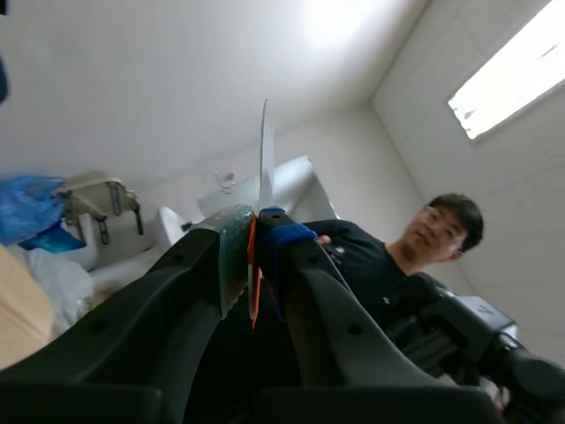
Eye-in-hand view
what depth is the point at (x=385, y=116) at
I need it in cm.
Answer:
approx. 279.4 centimetres
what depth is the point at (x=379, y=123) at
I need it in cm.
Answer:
approx. 291.0 centimetres
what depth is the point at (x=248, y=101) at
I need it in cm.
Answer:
approx. 205.2 centimetres
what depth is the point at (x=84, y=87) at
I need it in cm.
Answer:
approx. 138.0 centimetres
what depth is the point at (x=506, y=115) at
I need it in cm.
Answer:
approx. 173.1 centimetres
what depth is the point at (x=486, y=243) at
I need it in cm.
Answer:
approx. 228.3 centimetres
